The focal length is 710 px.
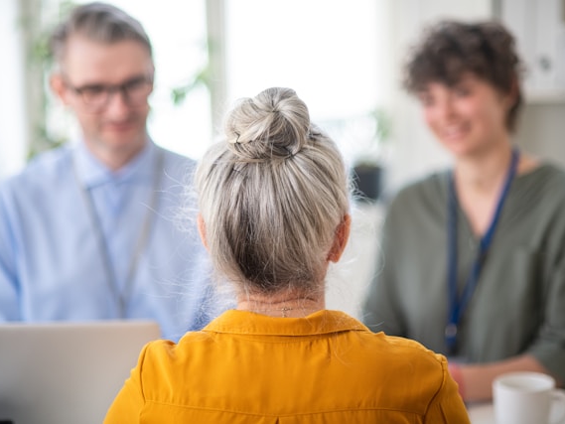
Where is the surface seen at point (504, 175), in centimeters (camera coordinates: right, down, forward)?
(65, -11, 208)

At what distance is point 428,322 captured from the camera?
2.01 metres

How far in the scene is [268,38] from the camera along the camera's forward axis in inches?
147

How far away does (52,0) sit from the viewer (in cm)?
337

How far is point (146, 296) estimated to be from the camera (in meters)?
1.75

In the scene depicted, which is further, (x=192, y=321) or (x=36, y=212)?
(x=36, y=212)

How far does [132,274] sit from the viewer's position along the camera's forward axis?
179 centimetres

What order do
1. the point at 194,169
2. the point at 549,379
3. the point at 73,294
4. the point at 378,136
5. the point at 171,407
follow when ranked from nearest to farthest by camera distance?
the point at 171,407
the point at 194,169
the point at 549,379
the point at 73,294
the point at 378,136

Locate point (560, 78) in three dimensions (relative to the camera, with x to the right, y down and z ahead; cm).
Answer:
(124, -59, 317)

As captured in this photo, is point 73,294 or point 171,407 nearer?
point 171,407

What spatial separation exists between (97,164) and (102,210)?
122 mm

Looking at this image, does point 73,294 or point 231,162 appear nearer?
point 231,162

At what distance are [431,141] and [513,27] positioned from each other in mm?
681

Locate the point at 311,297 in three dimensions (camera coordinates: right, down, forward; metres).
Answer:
(0.04, 0.13, 1.04)

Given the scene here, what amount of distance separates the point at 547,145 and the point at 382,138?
2.72ft

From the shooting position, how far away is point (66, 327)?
1.18 metres

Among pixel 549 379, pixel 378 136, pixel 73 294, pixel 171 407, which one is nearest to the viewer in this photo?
pixel 171 407

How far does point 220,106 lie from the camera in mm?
1231

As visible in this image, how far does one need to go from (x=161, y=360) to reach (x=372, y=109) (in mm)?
2856

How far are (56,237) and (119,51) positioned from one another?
1.67ft

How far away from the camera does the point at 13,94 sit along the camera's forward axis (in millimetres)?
3160

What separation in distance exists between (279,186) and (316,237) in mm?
90

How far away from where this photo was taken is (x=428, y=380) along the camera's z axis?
985mm
